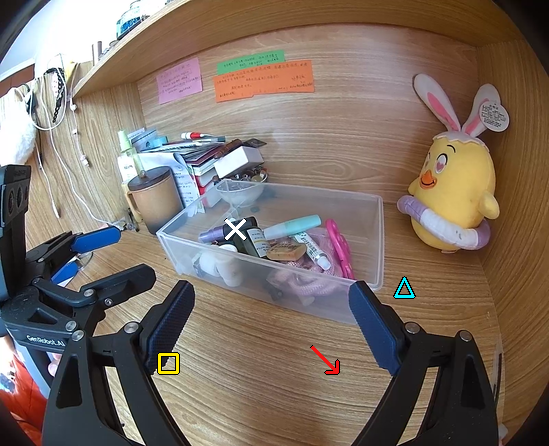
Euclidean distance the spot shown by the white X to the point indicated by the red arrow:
20.9 cm.
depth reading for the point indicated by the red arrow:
15.6 cm.
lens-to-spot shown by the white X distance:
27.6 cm.
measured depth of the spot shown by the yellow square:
17.4 cm.
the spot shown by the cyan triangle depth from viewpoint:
21.9 cm.
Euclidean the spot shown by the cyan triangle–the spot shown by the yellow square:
28.8 cm.
